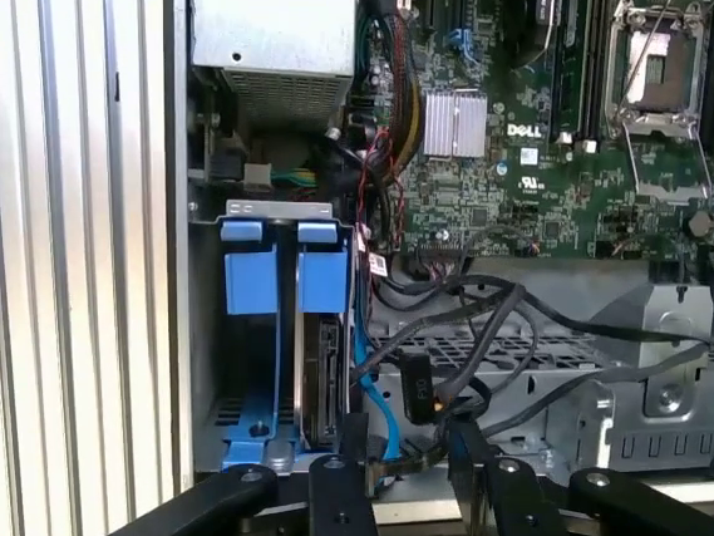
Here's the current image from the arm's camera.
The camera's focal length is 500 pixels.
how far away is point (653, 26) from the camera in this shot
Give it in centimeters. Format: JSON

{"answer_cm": 36.5}

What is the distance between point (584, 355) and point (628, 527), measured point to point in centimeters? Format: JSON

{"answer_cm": 24.8}

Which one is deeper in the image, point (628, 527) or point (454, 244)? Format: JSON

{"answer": "point (454, 244)"}

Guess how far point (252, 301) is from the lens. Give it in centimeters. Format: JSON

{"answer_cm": 21.1}

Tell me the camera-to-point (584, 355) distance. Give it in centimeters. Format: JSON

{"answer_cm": 32.6}

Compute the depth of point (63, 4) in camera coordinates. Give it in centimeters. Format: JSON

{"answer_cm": 32.2}

